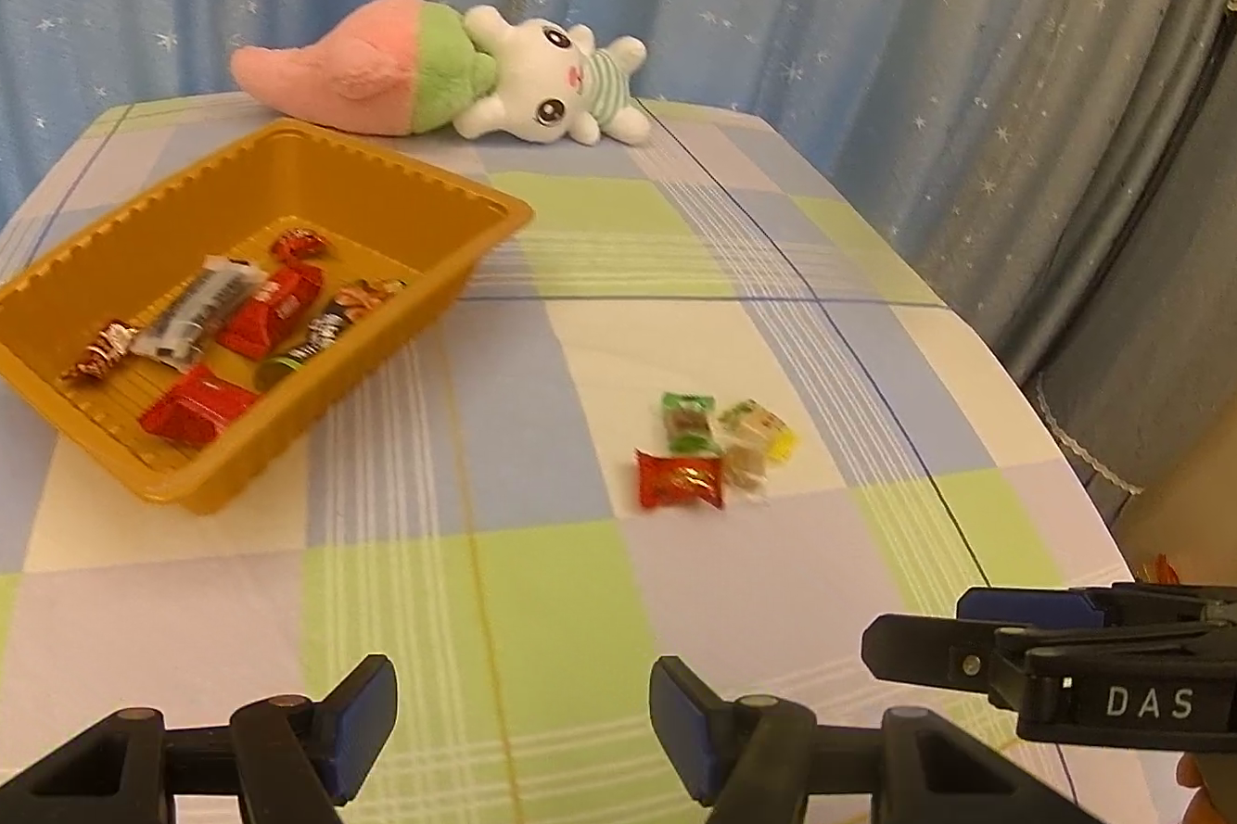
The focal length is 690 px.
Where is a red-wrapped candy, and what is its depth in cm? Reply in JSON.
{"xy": [669, 481], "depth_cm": 33.4}
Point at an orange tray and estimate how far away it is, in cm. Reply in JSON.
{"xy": [390, 218], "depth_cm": 41.4}
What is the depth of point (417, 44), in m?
0.470
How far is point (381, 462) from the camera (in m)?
0.335
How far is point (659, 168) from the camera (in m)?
0.582
